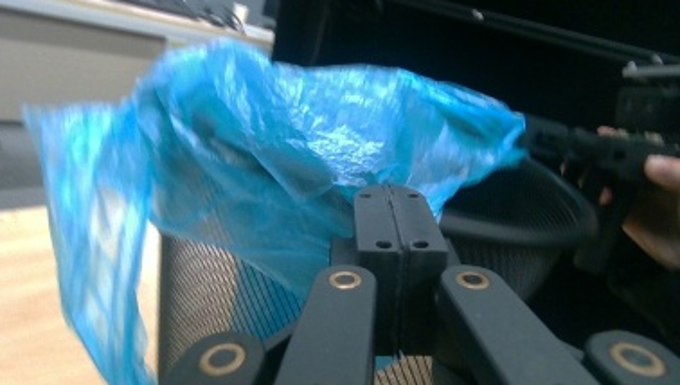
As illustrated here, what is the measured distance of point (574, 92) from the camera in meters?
1.058

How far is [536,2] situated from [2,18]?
1.526m

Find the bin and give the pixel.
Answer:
(207, 286)

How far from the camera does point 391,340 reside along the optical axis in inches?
3.34

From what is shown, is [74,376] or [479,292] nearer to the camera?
[479,292]

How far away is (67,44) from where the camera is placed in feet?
4.109

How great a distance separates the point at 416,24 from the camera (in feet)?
4.484

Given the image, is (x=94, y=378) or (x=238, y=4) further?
(x=238, y=4)

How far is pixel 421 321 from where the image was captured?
0.276 feet

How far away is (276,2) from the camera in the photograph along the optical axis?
217.7cm

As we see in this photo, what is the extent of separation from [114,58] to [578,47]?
4.771ft

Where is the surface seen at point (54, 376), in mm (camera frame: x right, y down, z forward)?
(-226, 146, 309)

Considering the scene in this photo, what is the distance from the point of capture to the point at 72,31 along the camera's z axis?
124.5cm

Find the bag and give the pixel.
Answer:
[306,143]

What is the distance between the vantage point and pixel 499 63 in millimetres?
1189

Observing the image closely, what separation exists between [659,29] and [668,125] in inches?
35.94

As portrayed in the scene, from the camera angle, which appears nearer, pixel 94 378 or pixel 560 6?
pixel 94 378

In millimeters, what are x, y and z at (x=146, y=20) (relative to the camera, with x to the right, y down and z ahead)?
(-667, -592, 1354)

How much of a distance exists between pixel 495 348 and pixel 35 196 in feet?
5.940
